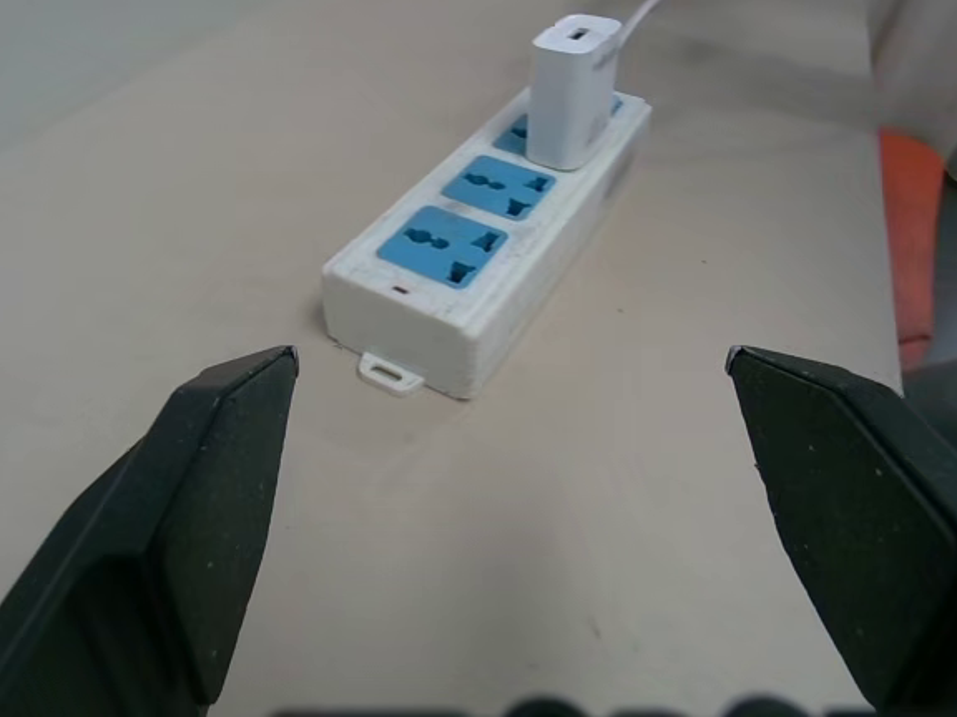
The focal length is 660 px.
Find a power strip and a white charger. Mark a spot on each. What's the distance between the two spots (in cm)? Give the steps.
Power strip: at (436, 289), depth ≈ 19.7 cm
White charger: at (575, 52), depth ≈ 21.5 cm
Offset in the image plane ≈ 9.2 cm
Depth offset = 21.5 - 19.7 = 1.8 cm
Total distance = sqrt(offset in the image plane^2 + depth offset^2) = sqrt(9.2^2 + 1.8^2) = 9.4 cm
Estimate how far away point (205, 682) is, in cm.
6.7
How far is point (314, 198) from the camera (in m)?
0.276
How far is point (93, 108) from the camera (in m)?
0.324
